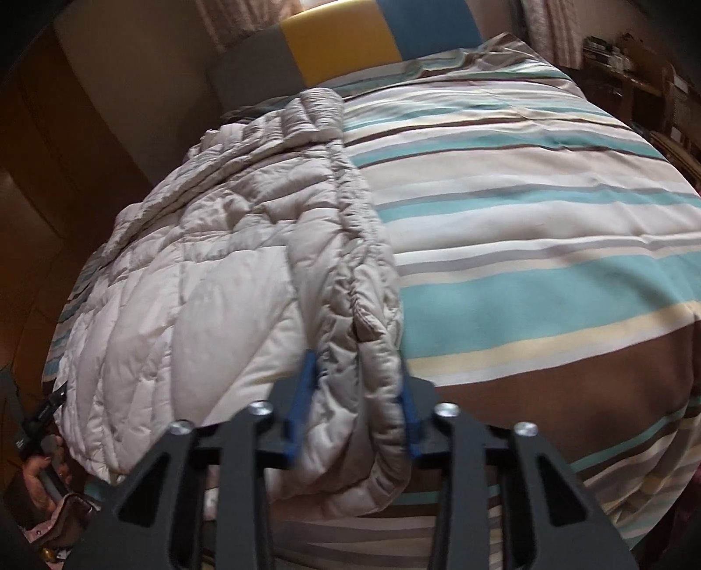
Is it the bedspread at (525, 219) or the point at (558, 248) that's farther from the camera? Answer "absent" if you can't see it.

bedspread at (525, 219)

